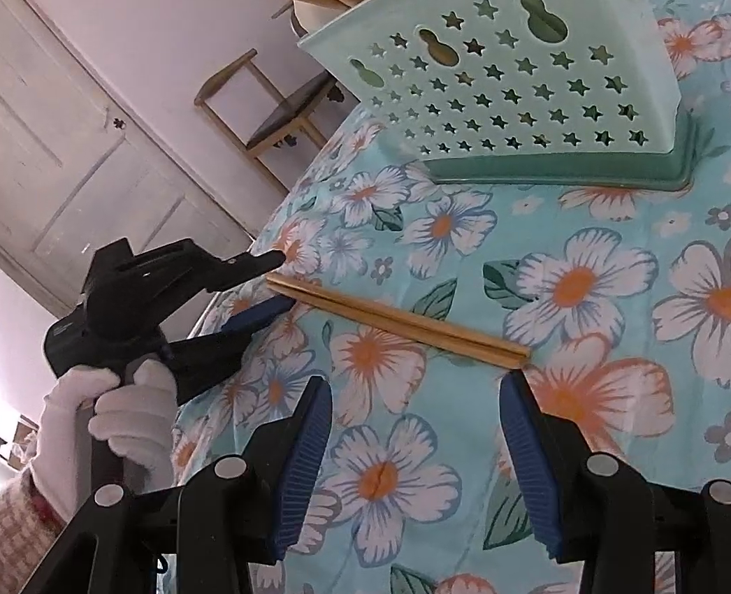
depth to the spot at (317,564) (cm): 16.2
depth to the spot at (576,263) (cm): 17.5
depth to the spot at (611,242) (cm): 16.7
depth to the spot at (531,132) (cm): 19.9
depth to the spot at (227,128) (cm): 151.6
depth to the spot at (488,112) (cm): 20.4
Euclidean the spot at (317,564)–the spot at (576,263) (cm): 17.7
